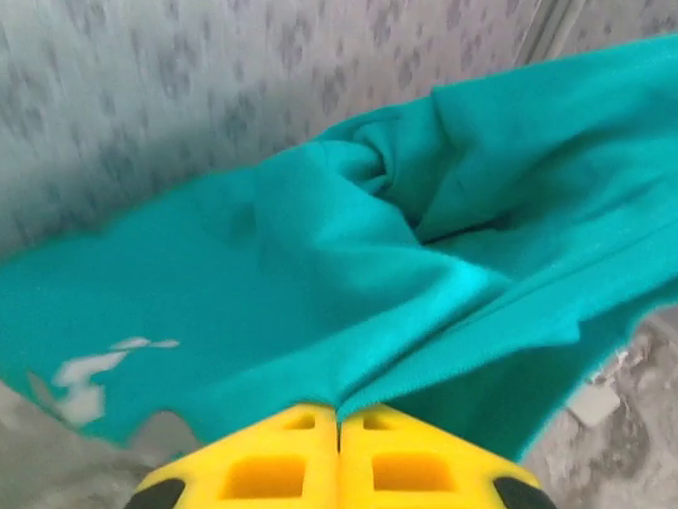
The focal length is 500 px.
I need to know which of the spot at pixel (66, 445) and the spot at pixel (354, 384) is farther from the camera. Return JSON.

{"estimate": "spot at pixel (66, 445)"}

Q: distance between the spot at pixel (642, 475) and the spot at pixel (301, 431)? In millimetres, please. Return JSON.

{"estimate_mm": 597}

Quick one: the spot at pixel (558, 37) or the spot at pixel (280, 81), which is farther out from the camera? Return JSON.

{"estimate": "spot at pixel (558, 37)"}

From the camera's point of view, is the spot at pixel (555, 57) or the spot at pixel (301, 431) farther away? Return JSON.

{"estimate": "spot at pixel (555, 57)"}

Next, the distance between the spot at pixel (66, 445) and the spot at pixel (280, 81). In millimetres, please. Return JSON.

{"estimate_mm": 402}

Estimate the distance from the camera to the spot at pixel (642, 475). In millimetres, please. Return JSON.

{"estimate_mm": 532}

